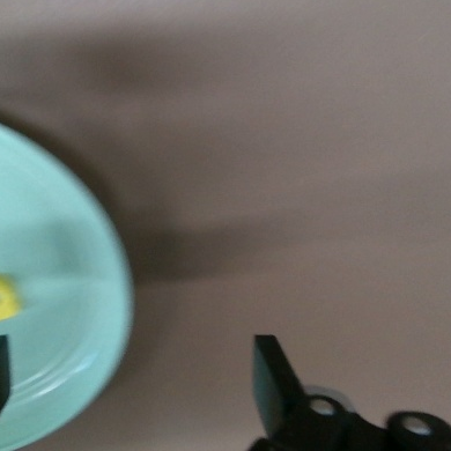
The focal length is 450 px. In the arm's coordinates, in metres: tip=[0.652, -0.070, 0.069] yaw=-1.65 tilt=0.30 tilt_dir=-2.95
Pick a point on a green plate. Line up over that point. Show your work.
Green plate: at (78, 231)
Where the gripper would land: (128, 244)
Error right in the picture ≈ -0.024 m
Error up in the picture ≈ 0.016 m
Picture right, in the arm's axes = (cos(yaw), sin(yaw)) = (cos(-1.65), sin(-1.65)) = (-0.079, -0.997)
Picture up, in the arm's axes = (-sin(yaw), cos(yaw)) = (0.997, -0.079)
Move = error right × picture right + error up × picture up = -0.024 × (-0.079, -0.997) + 0.016 × (0.997, -0.079) = (0.018, 0.023) m
New position = tip + move = (0.652, -0.070) + (0.018, 0.023) = (0.670, -0.047) m
Length of the move = √(0.018² + 0.023²) = 0.029 m
Already lined up (within 0.02 m)? 0.029 ≥ 0.02, so no
